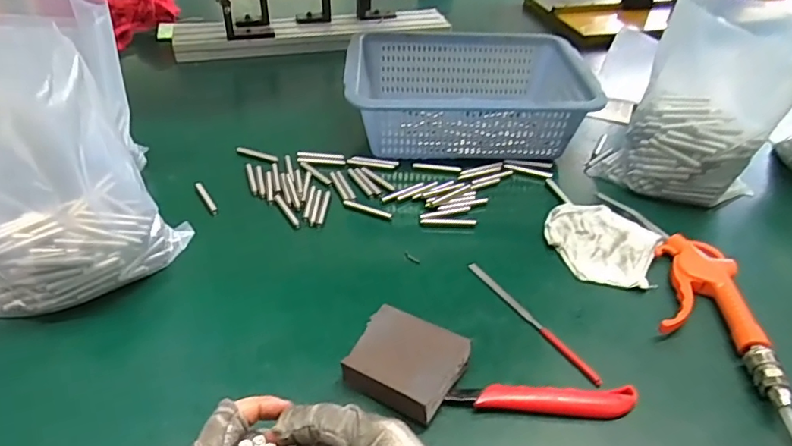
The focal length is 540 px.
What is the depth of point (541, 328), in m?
0.47
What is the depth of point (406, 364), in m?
0.40
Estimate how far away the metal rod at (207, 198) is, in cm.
59.3
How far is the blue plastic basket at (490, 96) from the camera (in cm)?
71.3
